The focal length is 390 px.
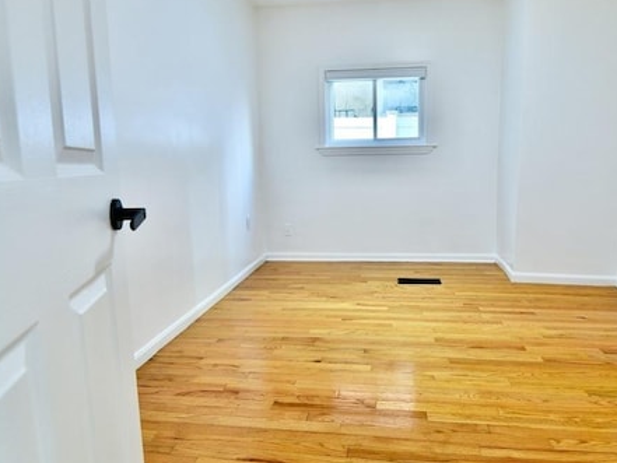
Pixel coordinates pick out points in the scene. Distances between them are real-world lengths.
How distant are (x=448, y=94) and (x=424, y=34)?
58 cm

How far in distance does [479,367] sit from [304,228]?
2.41 m

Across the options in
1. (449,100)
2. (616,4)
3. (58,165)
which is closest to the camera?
(58,165)

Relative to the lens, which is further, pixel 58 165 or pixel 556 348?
pixel 556 348

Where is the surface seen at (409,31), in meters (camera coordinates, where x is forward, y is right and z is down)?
(3.47, 0.93, -1.83)

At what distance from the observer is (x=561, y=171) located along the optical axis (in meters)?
2.85

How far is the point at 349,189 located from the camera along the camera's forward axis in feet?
12.5

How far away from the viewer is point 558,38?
8.90ft

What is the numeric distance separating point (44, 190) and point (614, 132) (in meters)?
3.46

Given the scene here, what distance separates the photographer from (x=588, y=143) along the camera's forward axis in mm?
2767

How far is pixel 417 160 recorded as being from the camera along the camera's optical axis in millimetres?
3650

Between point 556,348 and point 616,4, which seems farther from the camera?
point 616,4

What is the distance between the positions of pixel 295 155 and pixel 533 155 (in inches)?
83.0

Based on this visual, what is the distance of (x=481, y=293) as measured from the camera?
2.85 meters

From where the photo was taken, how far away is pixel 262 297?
2992mm

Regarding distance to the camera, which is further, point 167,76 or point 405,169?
point 405,169

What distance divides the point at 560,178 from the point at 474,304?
1.23 metres

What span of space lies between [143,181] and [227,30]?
1.69 metres

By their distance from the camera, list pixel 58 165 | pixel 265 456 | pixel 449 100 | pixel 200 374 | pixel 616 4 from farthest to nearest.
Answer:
pixel 449 100, pixel 616 4, pixel 200 374, pixel 265 456, pixel 58 165

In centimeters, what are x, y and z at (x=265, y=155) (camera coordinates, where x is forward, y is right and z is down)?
(392, -41, -75)

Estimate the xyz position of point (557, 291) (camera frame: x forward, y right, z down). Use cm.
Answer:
(282, 188, 45)

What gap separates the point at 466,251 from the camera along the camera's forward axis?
369 cm

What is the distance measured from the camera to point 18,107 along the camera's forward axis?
54 cm
